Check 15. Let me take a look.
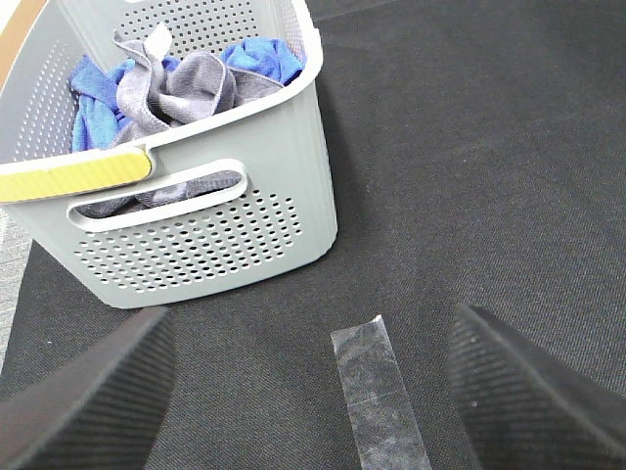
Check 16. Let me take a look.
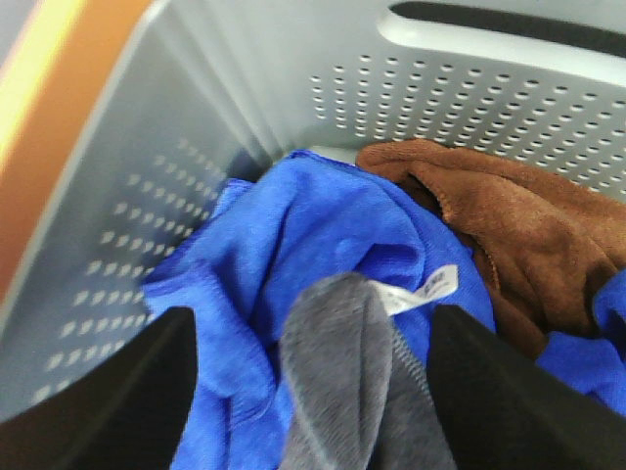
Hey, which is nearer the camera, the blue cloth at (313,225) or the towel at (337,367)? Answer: The towel.
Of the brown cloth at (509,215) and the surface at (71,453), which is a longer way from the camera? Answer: The brown cloth at (509,215).
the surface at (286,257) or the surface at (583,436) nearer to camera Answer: The surface at (583,436).
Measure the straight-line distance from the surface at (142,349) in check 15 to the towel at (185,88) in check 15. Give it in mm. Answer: ~426 mm.
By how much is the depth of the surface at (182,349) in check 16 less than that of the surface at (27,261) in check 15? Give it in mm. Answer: 393 mm.
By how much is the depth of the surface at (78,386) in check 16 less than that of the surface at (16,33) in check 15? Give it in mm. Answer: 372 mm.
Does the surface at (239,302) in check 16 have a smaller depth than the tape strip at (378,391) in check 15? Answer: Yes.
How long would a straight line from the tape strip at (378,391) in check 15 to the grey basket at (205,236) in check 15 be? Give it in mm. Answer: ~172 mm.
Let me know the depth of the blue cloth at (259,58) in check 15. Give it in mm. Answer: ~512 mm.
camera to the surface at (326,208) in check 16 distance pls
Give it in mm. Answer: ~216 mm.
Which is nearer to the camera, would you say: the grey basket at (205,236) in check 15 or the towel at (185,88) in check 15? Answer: The grey basket.
